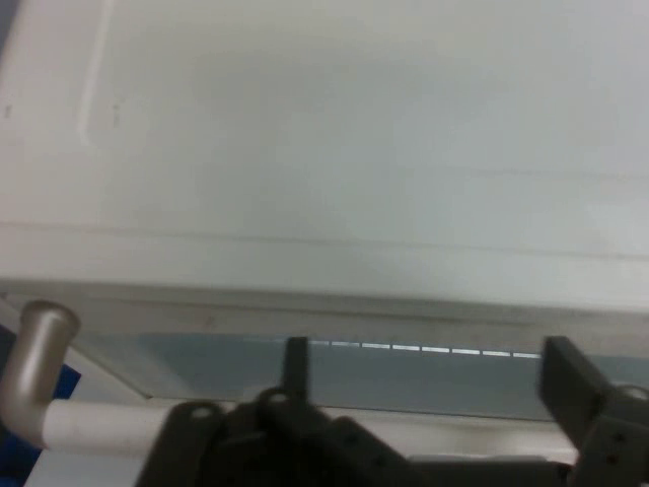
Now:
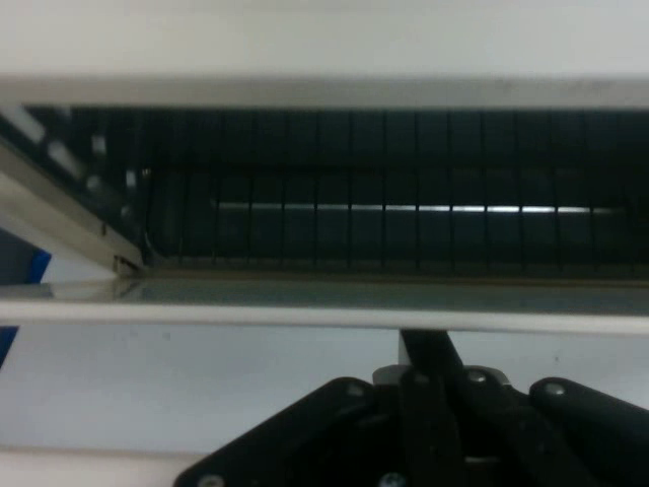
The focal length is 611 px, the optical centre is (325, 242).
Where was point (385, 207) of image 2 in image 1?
[392, 347]
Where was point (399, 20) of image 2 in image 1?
[437, 256]
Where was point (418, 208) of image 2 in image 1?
[421, 349]
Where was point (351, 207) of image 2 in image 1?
[362, 345]
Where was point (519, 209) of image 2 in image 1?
[511, 355]
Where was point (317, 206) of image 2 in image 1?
[332, 343]
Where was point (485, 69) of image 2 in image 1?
[501, 297]
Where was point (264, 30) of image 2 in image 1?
[338, 259]
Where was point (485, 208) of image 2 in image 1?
[481, 352]
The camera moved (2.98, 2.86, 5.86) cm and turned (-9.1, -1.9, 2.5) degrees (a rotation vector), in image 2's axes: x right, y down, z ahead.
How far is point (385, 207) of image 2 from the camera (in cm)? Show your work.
Match in image 1: (392, 347)
Lens distortion: small
With the camera's turn undone = (392, 347) rotated by (9.1, 1.9, -2.5) degrees = (414, 246)
Shift in y = 246 - 207 = 39 px
Pixels from centre = 246 - 242 = 4 px
Depth = (focal length * move down - pixels from centre * move ahead) / shift = (611 * 2.86 - 4 * 5.86) / 39 = (1747.46 - 23.44) / 39 = 1724.02 / 39 = 44.2 cm
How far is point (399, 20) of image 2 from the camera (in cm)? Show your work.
Match in image 1: (437, 256)
Lens distortion: small
With the camera's turn undone = (437, 256) rotated by (9.1, 1.9, -2.5) degrees = (458, 153)
Shift in y = 153 - 20 = 133 px
Pixels from centre = 153 - 242 = -89 px
Depth = (focal length * move down - pixels from centre * move ahead) / shift = (611 * 2.86 - (-89) * 5.86) / 133 = (1747.46 - (-521.54)) / 133 = 2269 / 133 = 17.1 cm
